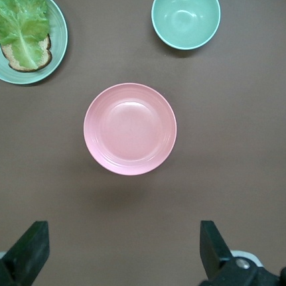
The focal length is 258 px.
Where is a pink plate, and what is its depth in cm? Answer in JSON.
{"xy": [130, 129], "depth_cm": 57.3}
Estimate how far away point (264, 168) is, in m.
0.58
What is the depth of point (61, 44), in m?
0.55
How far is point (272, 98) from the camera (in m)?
0.57
